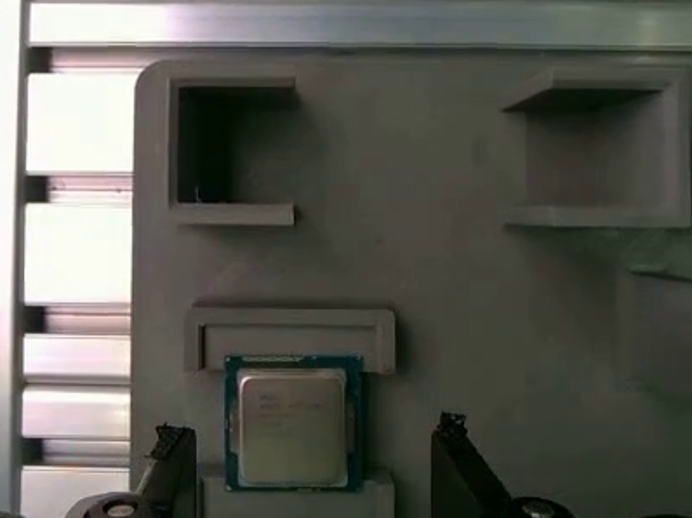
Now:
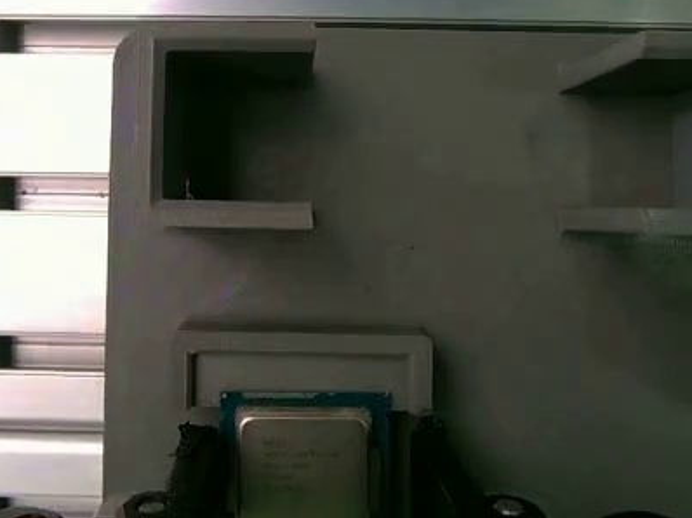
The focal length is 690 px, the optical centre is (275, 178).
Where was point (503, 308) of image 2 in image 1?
[454, 286]
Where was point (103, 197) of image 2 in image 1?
[120, 192]
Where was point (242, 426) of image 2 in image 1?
[242, 384]
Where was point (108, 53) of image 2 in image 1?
[126, 73]
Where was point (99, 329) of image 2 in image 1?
[123, 303]
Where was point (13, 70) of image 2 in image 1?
[46, 88]
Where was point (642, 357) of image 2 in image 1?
[571, 327]
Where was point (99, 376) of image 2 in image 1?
[123, 341]
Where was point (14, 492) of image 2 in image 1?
[49, 434]
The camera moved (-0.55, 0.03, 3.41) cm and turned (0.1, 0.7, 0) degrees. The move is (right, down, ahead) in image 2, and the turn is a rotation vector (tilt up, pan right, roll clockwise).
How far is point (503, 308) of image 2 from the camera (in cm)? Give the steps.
In image 1: (454, 286)
Lens distortion: small
Without the rotation = (454, 286) rotated by (-0.1, -0.7, 0) degrees = (445, 287)
Disparity in x = 445 - 503 = -58 px
Pixels from centre = 445 - 275 = 170 px
Depth = (focal length * move right - pixels from centre * move ahead) / disparity = (690 * (-0.55) - 170 * 3.41) / (-58) = (-379.5 - 579.7) / (-58) = -959.2 / (-58) = 16.5 cm
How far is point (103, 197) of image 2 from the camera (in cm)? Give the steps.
In image 1: (120, 192)
Lens distortion: small
Without the rotation = (120, 192) rotated by (-0.1, -0.7, 0) degrees = (111, 193)
Disparity in x = 111 - 103 = 8 px, too small to triangulate
Estimated depth ~ 17.4 cm
